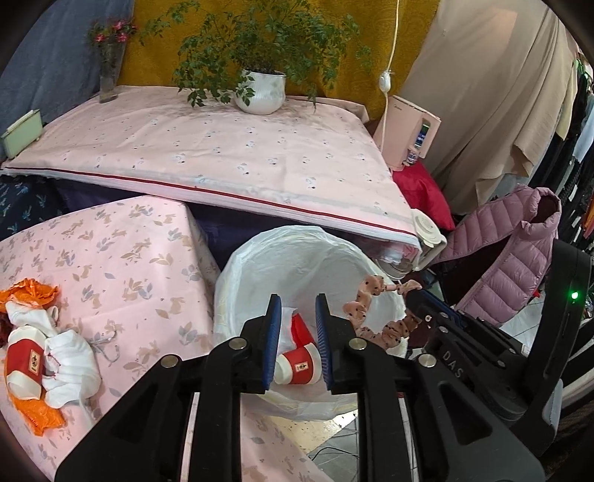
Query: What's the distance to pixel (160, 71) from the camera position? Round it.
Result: 69 cm.
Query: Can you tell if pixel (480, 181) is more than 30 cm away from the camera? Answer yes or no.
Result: Yes.
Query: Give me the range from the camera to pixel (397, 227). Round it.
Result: 39 cm.
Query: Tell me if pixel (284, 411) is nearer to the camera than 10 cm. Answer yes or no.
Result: No.
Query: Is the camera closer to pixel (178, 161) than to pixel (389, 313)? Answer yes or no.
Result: No.
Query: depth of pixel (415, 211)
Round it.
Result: 64 cm.
